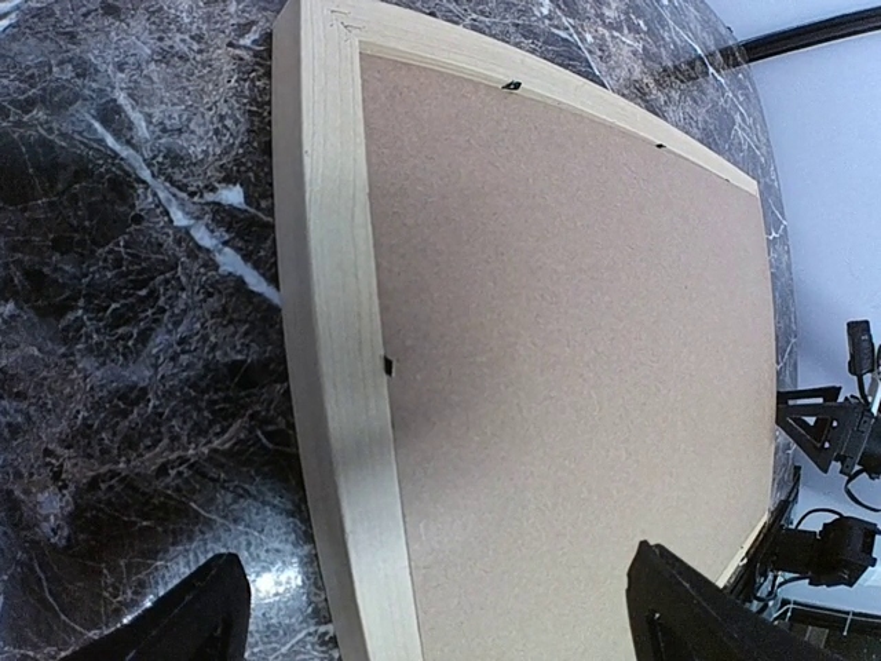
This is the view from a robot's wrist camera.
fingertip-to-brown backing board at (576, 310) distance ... 12.5 cm.
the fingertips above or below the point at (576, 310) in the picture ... Below.
